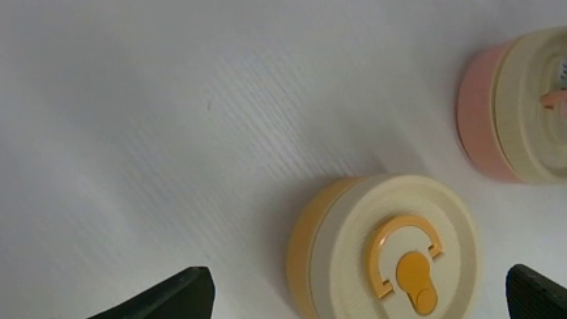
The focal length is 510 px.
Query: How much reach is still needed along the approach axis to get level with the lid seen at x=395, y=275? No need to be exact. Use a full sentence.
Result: Moving straight along its axis, the tool tip reaches the level of the lid seen at x=395, y=275 after 3 inches.
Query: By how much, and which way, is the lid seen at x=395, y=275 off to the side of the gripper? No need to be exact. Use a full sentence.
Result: Measured left/right from the fingertips, the lid seen at x=395, y=275 sits 1 inch right.
